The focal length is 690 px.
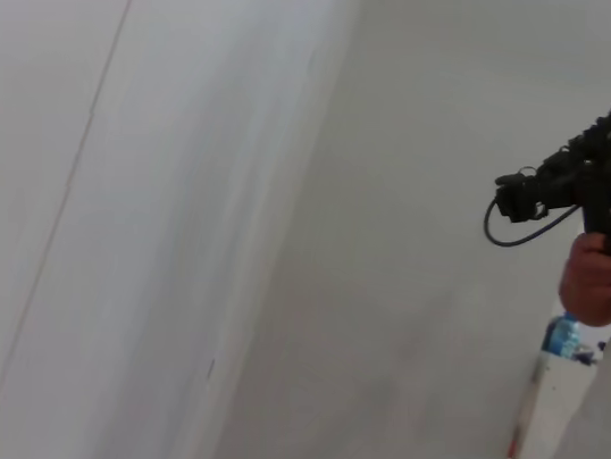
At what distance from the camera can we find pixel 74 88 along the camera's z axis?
1.962 ft

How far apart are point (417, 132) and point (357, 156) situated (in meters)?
0.167

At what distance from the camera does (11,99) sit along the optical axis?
0.520 m

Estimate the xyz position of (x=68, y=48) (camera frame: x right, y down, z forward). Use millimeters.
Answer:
(-195, -149, 572)

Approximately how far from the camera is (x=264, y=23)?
1.052 m

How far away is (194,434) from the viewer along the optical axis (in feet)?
4.777

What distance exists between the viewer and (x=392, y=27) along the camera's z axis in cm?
182.4

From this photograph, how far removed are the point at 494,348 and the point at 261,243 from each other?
2.339 feet

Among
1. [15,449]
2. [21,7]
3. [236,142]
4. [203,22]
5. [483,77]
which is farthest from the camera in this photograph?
[483,77]

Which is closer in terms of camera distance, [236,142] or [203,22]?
[203,22]

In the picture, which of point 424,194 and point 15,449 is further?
point 424,194

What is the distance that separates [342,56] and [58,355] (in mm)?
1280

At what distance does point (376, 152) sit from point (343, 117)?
0.415 feet

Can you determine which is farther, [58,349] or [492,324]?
[492,324]

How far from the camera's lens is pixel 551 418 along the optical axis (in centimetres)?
171.4

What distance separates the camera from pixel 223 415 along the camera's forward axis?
5.764 ft

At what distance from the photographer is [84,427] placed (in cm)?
85.5

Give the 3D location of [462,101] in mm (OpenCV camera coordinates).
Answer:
(406, -330, 1817)

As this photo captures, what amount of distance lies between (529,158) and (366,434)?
2.736ft

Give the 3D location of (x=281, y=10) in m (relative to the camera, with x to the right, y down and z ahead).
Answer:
(-0.039, -0.351, 1.123)

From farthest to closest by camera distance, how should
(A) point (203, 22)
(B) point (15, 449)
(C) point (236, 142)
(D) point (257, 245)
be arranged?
(D) point (257, 245) > (C) point (236, 142) > (A) point (203, 22) > (B) point (15, 449)

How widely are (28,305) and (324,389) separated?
1268mm

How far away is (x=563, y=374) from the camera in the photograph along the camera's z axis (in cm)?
173.8
